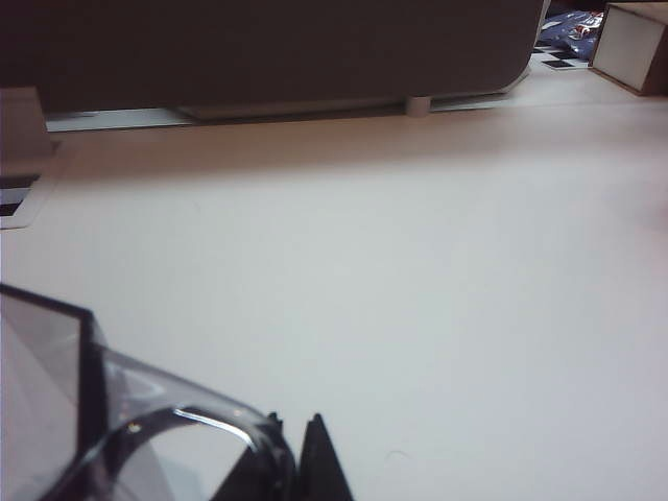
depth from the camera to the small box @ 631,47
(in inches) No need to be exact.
Roughly 21 inches.
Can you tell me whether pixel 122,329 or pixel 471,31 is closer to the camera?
The closer one is pixel 122,329.
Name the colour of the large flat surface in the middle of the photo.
White or pale grey
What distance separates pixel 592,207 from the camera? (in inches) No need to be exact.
Its depth is about 13 inches.
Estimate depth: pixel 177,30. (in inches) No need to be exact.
Its depth is about 15 inches.
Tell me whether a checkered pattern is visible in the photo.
Yes, a black and white checkered pattern shows near the top right corner.
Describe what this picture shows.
A mostly empty pale surface lies beneath a large dark panel, with part of a black and translucent gripper at the lower left and a boxy object with brown sides at the upper right.
